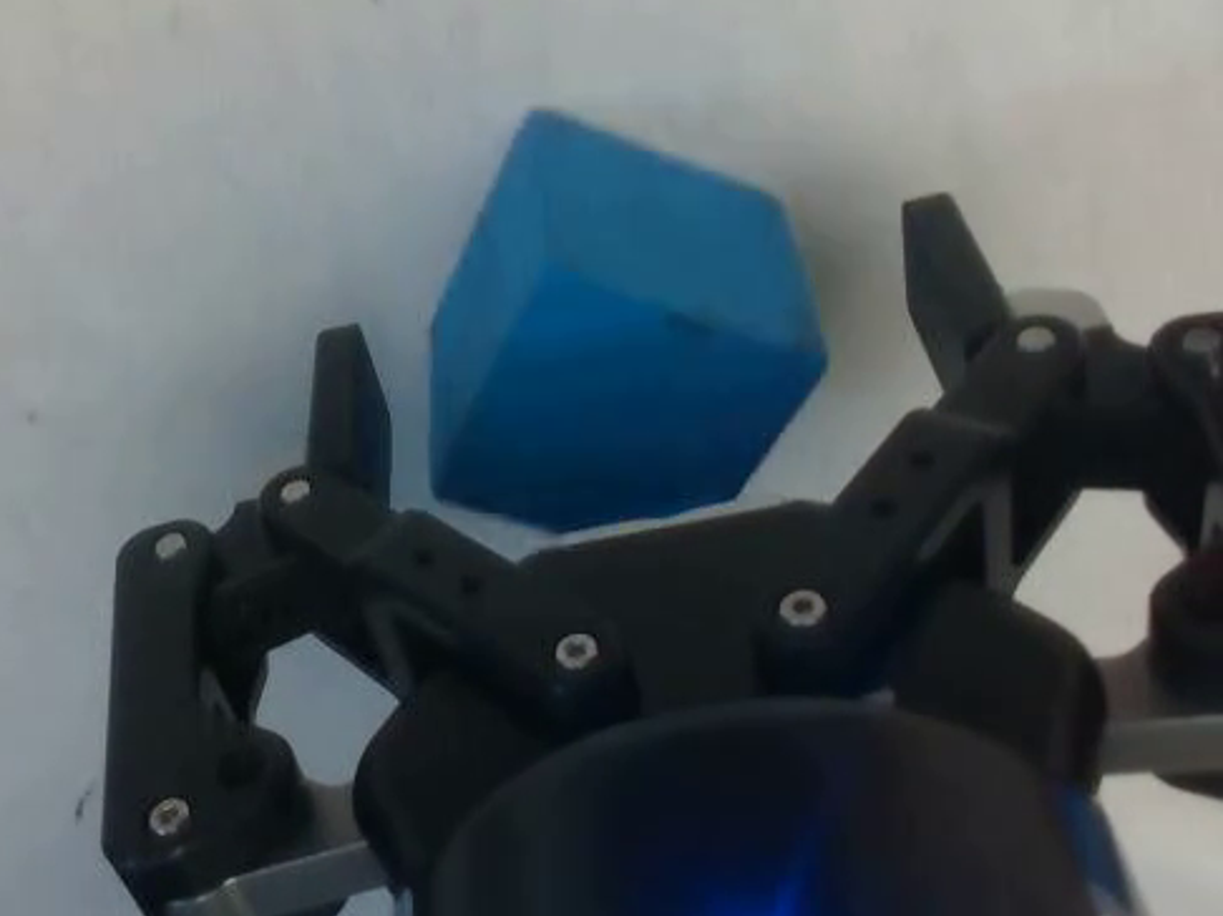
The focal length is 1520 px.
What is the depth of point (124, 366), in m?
0.296
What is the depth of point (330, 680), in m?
0.356
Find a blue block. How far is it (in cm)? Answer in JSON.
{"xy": [627, 340], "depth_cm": 23.0}
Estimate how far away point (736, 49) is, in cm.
25.4
